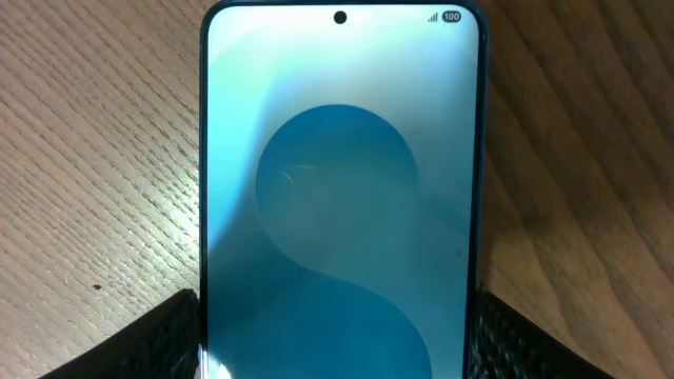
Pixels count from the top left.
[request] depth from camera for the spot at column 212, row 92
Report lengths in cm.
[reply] Approximately 8.9 cm
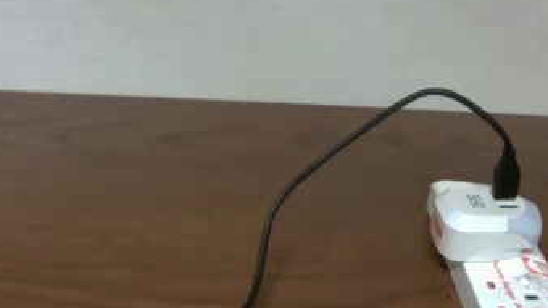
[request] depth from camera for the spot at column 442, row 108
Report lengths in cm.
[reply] Approximately 62.0 cm
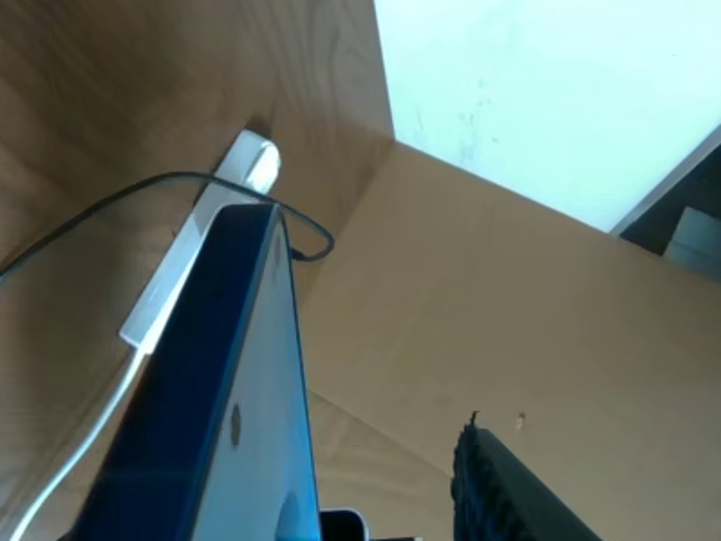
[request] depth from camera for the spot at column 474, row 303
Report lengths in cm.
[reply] Approximately 85.5 cm
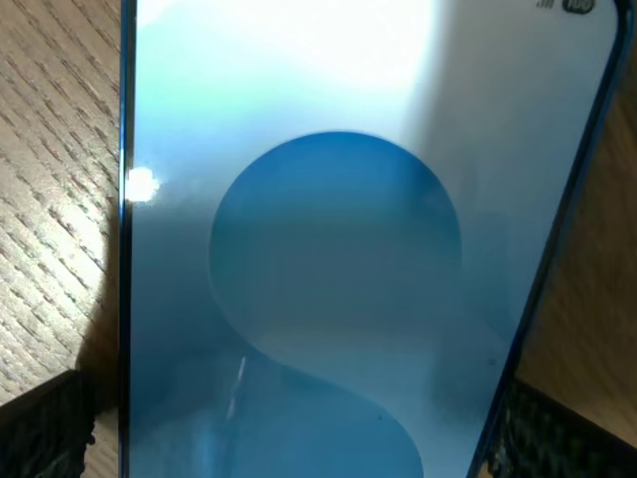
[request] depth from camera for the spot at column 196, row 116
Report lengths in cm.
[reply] Approximately 7.7 cm
